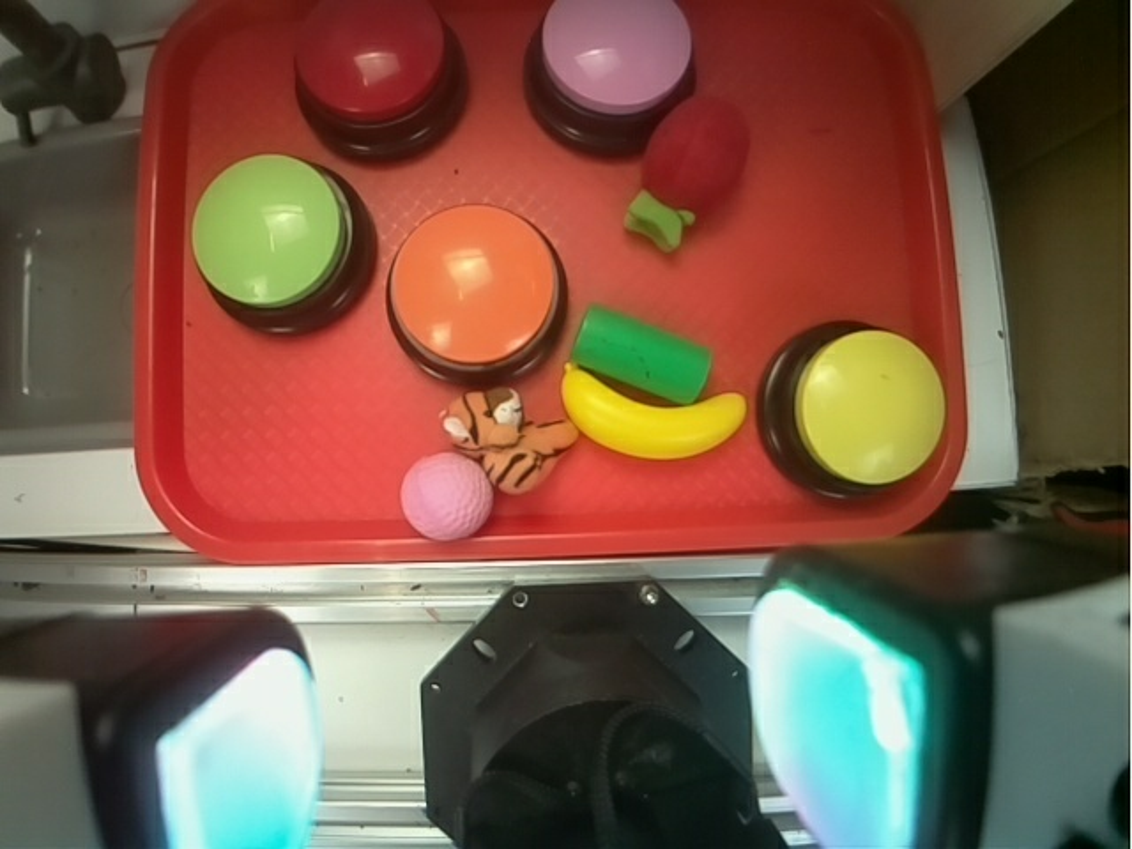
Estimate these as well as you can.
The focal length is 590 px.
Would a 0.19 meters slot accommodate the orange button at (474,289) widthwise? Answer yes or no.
yes

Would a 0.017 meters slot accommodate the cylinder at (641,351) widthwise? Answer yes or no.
no

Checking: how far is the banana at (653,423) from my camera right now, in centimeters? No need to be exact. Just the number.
27

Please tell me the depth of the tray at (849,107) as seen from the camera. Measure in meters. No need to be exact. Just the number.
0.30

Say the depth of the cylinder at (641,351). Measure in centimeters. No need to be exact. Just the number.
27

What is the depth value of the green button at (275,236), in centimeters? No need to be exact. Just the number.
26

